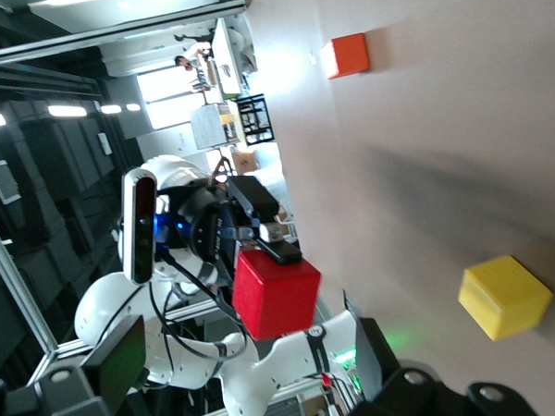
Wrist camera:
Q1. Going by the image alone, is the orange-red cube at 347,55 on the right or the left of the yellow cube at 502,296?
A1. left

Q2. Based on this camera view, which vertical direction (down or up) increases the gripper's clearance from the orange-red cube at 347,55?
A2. down

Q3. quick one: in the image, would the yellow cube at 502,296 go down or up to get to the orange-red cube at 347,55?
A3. up

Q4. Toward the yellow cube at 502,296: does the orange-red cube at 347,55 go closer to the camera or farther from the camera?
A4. closer

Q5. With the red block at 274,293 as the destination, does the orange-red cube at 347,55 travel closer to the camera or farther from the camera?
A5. closer

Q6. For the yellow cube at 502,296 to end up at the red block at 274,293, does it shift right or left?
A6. left

